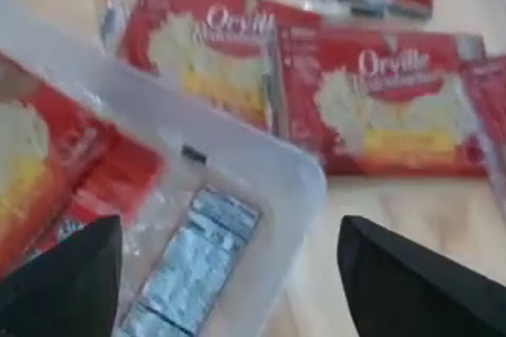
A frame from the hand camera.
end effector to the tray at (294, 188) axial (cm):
18.9
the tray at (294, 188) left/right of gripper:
right
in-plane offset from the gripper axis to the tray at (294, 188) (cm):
right: 5.6, down: 7.3
